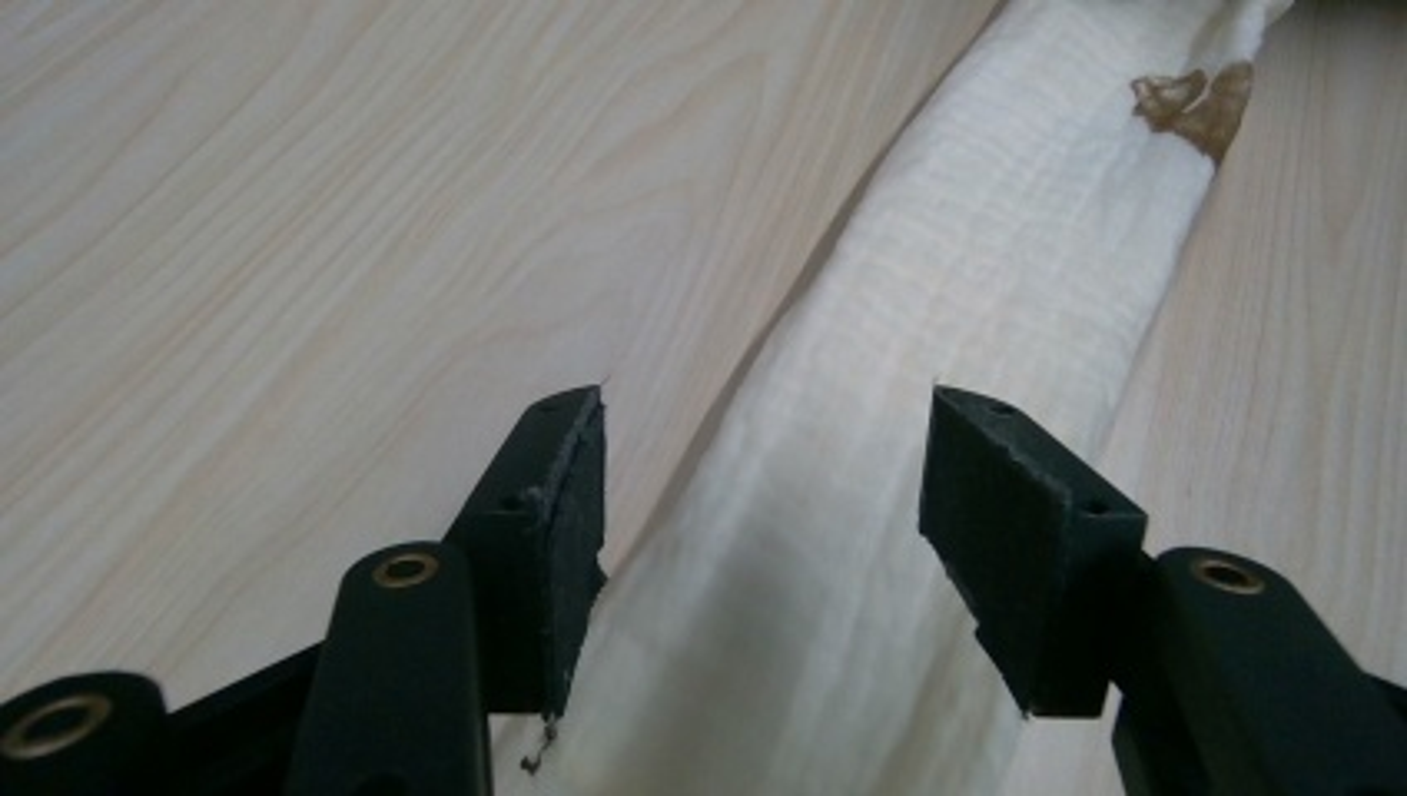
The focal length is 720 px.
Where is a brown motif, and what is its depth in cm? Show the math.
Location: (1189, 107)
Edge pixels: (1159, 76), (1239, 116)
Size in the image = √((1239 - 1159)² + (116 - 76)²) = 89 px
Physical size ≈ 2.4 cm
Distance from the camera = focal length · physical size / size in the image = 720 · 2.4 / 89 = 19.4 cm
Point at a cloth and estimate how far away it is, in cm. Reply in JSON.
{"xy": [1046, 160], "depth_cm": 19.0}
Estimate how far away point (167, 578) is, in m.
0.14
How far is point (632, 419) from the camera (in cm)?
16.1
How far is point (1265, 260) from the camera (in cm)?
19.3
